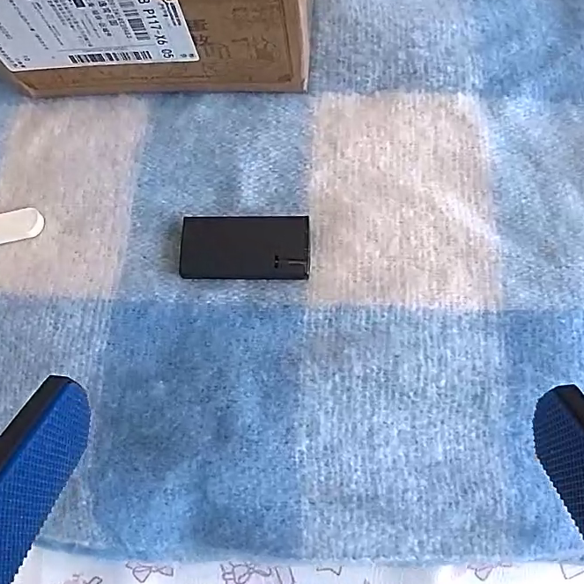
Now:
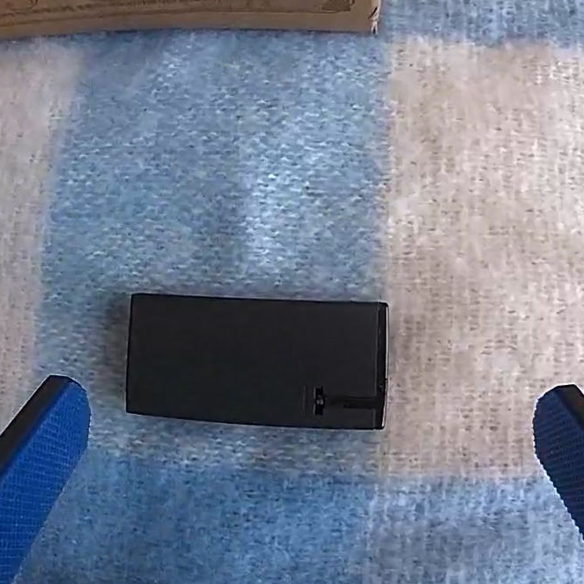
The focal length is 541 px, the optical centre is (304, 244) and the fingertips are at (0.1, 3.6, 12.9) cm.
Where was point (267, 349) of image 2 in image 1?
[251, 240]
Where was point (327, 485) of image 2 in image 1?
[281, 309]
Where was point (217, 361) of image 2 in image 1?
[226, 247]
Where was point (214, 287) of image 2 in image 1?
[225, 215]
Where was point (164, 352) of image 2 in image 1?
[199, 245]
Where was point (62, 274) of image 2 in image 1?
[143, 213]
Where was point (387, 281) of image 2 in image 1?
[310, 210]
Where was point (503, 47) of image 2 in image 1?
[374, 95]
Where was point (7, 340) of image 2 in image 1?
[109, 250]
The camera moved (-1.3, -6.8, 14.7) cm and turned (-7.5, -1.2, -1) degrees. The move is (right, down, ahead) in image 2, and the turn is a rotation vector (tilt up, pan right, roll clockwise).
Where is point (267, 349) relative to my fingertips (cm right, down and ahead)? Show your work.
Same point in image 1: (251, 240)
Lens distortion: small
With the camera's turn undone = (251, 240) rotated by (7.5, 1.2, 1) degrees = (263, 168)
Parallax in y = 168 - 349 = -181 px
Pixels from centre = 168 - 244 = -76 px
Depth = (focal length · move down - pixels from centre · move ahead) / parallax = (541 · (-6.8) - (-76) · 14.7) / (-181) = (-3678.8 - (-1117.2)) / (-181) = -2561.6 / (-181) = 14.2 cm
Right of the camera = (x - centre x) · depth / focal length = (267 - 304) · 14.2 / 541 = -1.0 cm
Down from the camera = (y - centre y) · depth / focal length = (349 - 244) · 14.2 / 541 = 2.8 cm
Offset = (right, down, depth) - fingertips = (-1.0, 2.8, 14.2) - (0.1, 3.6, 12.9) = (-1.1, -0.8, 1.3) cm
Between the fingers? maybe
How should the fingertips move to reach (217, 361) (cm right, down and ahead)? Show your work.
Same point in image 1: (226, 247)
Lens distortion: small
With the camera's turn undone = (226, 247) rotated by (7.5, 1.2, 1) degrees = (238, 175)
Parallax in y = 175 - 361 = -186 px
Pixels from centre = 175 - 244 = -69 px
Depth = (focal length · move down - pixels from centre · move ahead) / parallax = (541 · (-6.8) - (-69) · 14.7) / (-186) = (-3678.8 - (-1014.3)) / (-186) = -2664.5 / (-186) = 14.3 cm
Right of the camera = (x - centre x) · depth / focal length = (217 - 304) · 14.3 / 541 = -2.3 cm
Down from the camera = (y - centre y) · depth / focal length = (361 - 244) · 14.3 / 541 = 3.1 cm
Offset = (right, down, depth) - fingertips = (-2.3, 3.1, 14.3) - (0.1, 3.6, 12.9) = (-2.4, -0.5, 1.4) cm
Between the fingers? no
